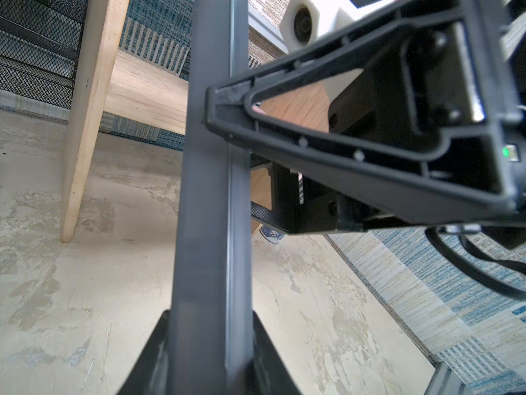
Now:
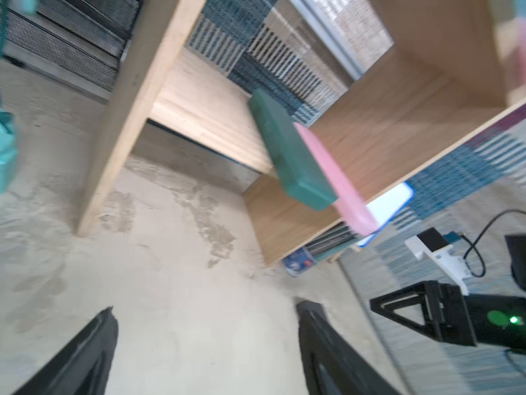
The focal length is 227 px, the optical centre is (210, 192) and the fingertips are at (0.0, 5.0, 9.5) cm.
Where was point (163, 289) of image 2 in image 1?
[153, 273]
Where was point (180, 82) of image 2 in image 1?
[128, 81]
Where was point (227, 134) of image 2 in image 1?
[177, 116]
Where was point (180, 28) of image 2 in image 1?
[113, 29]
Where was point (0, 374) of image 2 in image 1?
[13, 366]
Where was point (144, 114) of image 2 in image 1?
[100, 108]
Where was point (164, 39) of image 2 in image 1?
[102, 41]
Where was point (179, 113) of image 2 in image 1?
[130, 103]
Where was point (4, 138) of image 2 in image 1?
out of view
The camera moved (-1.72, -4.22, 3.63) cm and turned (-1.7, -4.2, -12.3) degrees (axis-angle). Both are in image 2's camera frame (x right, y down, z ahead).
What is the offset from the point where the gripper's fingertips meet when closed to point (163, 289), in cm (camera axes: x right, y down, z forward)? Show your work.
In image 1: (153, 273)
Lens distortion: small
With the camera's turn undone = (153, 273) rotated by (1.7, 4.2, 12.3) degrees = (156, 252)
Parallax in y = 252 - 289 = -37 px
Pixels from centre = 252 - 192 = 60 px
Depth = (focal length * move down - pixels from centre * move ahead) / parallax = (227 * (-4.22) - 60 * 3.63) / (-37) = (-957.94 - 217.8) / (-37) = -1175.74 / (-37) = 31.8 cm
Right of the camera ~ -6.6 cm
Down from the camera ~ 12.7 cm
From the fingertips = (right, down, depth) - fingertips = (-6.6, 12.7, 31.8) - (0.0, 5.0, 9.5) = (-6.6, 7.7, 22.3) cm
If I closed now, would that point be between the fingertips? no
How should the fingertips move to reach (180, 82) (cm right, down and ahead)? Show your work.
In image 1: (128, 81)
Lens distortion: small
With the camera's turn undone = (128, 81) rotated by (1.7, 4.2, 12.3) degrees = (171, 62)
Parallax in y = 62 - 82 = -20 px
Pixels from centre = 62 - 192 = -130 px
Depth = (focal length * move down - pixels from centre * move ahead) / parallax = (227 * (-4.22) - (-130) * 3.63) / (-20) = (-957.94 - (-471.9)) / (-20) = -486.04 / (-20) = 24.3 cm
Right of the camera ~ -3.2 cm
Down from the camera ~ -11.0 cm
From the fingertips = (right, down, depth) - fingertips = (-3.2, -11.0, 24.3) - (0.0, 5.0, 9.5) = (-3.2, -16.0, 14.8) cm
If I closed now, would that point be between the fingertips? no
